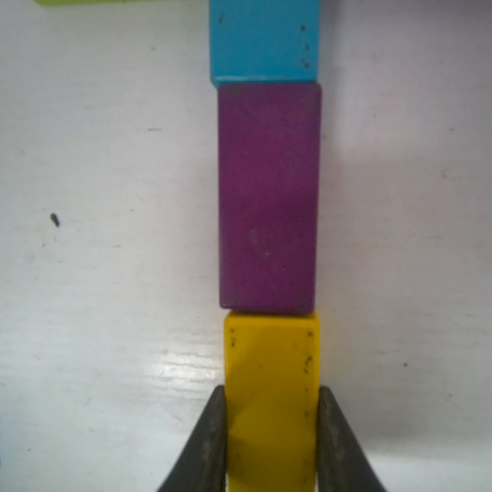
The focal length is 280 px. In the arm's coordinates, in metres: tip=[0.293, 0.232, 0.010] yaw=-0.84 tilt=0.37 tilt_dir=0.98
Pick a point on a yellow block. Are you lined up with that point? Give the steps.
Yellow block: pixel (272, 361)
Going straight down, the gripper lands at: (270, 401)
Error right in the picture ≈ 0.002 m
Error up in the picture ≈ 0.020 m
Picture right, in the arm's axes = (cos(yaw), sin(yaw)) = (cos(-0.84), sin(-0.84)) = (0.667, -0.745)
Picture up, in the arm's axes = (-sin(yaw), cos(yaw)) = (0.745, 0.667)
Move = error right × picture right + error up × picture up = 0.002 × (0.667, -0.745) + 0.020 × (0.745, 0.667) = (0.016, 0.012) m
Target = tip + move = (0.293, 0.232) + (0.016, 0.012) = (0.309, 0.244) m
Length of the move = √(0.016² + 0.012²) = 0.02000 m
Lined up (within 0.02 m)? 0.02000 ≥ 0.02, so no
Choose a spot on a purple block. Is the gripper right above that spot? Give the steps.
Purple block: pixel (268, 195)
Going straight down, the gripper lands at: (270, 401)
Error right in the picture ≈ 0.000 m
Error up in the picture ≈ 0.064 m
Picture right, in the arm's axes = (cos(yaw), sin(yaw)) = (cos(-0.84), sin(-0.84)) = (0.667, -0.745)
Picture up, in the arm's axes = (-sin(yaw), cos(yaw)) = (0.745, 0.667)
Move = error right × picture right + error up × picture up = 0.000 × (0.667, -0.745) + 0.064 × (0.745, 0.667) = (0.048, 0.043) m
Target = tip + move = (0.293, 0.232) + (0.048, 0.043) = (0.341, 0.275) m
Length of the move = √(0.048² + 0.043²) = 0.064 m
Lined up (within 0.02 m)? 0.064 ≥ 0.02, so no
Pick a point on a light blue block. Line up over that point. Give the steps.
Light blue block: pixel (264, 39)
Going straight down, the gripper lands at: (270, 401)
Error right in the picture ≈ -0.001 m
Error up in the picture ≈ 0.102 m
Picture right, in the arm's axes = (cos(yaw), sin(yaw)) = (cos(-0.84), sin(-0.84)) = (0.667, -0.745)
Picture up, in the arm's axes = (-sin(yaw), cos(yaw)) = (0.745, 0.667)
Move = error right × picture right + error up × picture up = -0.001 × (0.667, -0.745) + 0.102 × (0.745, 0.667) = (0.075, 0.069) m
Target = tip + move = (0.293, 0.232) + (0.075, 0.069) = (0.368, 0.301) m
Length of the move = √(0.075² + 0.069²) = 0.102 m
Already lined up (within 0.02 m)? 0.102 ≥ 0.02, so no
